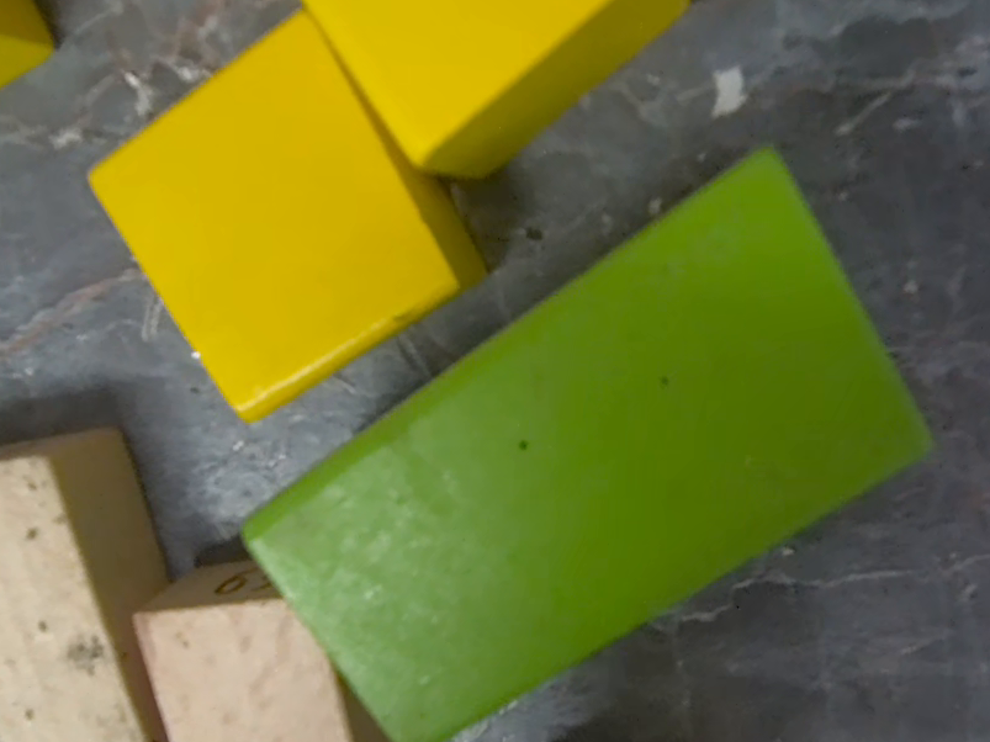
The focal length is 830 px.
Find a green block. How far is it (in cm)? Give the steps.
Pixel: (688, 404)
Edges: (325, 647), (853, 295)
Size in the image = √((853 − 325)² + (647 − 295)²) = 635 px
Real size ≈ 6.1 cm
Distance from the camera = focal length × real size / size in the image = 830 × 6.1 / 635 = 8.0 cm
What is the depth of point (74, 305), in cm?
10.8
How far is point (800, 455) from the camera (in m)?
0.078
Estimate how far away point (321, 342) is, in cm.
9.1
